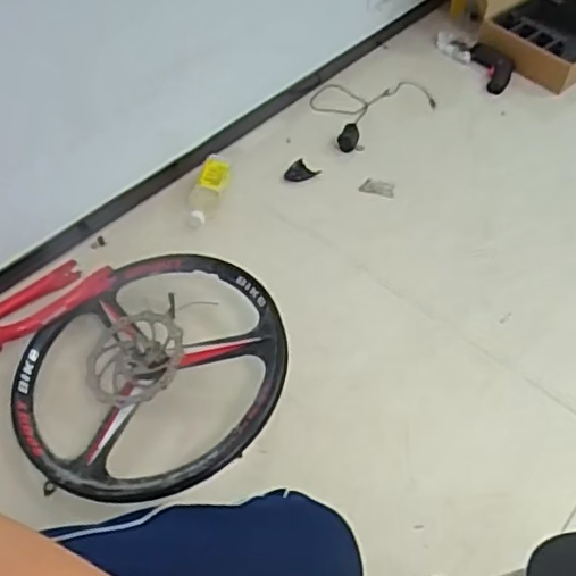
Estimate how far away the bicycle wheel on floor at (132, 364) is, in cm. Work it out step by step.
Edges: (13, 377), (284, 377)
Real span ≈ 40.6 cm
Span in the image = 284 - 13 = 271 px
Focal length ≈ 700 px
Depth = focal length · real span / span in the image = 700 · 40.6 / 271 = 104.9 cm
